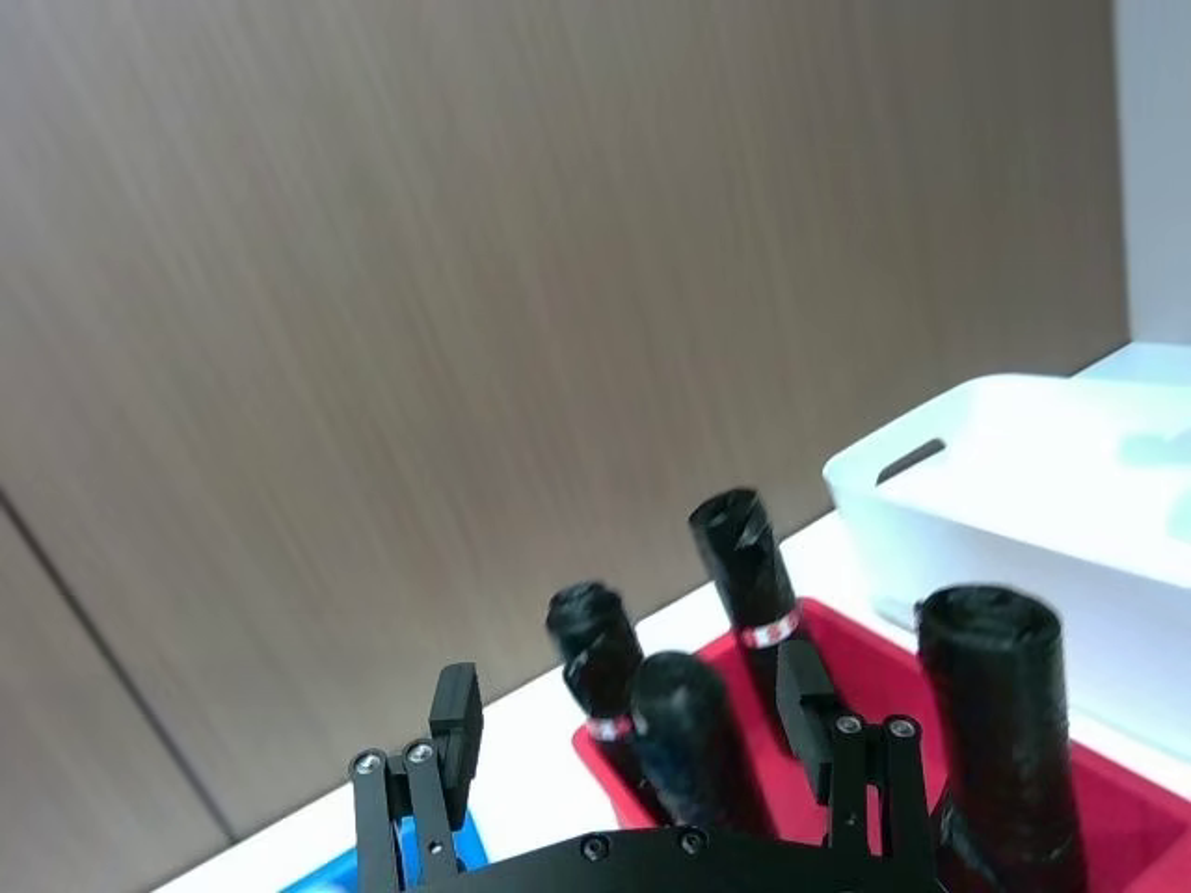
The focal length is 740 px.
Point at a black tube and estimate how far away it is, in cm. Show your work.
Location: (990, 642)
Endpoints: (947, 746), (1067, 735)
Span in pixels = √((1067 − 947)² + (746 − 735)²) = 121 px
Real span ≈ 4.2 cm
Distance = focal length × real span / span in pixels = 740 × 4.2 / 121 = 25.7 cm
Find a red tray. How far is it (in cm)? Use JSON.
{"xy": [1136, 823], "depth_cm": 28.7}
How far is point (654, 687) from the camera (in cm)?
27.9
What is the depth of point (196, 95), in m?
0.42
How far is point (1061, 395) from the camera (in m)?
0.53
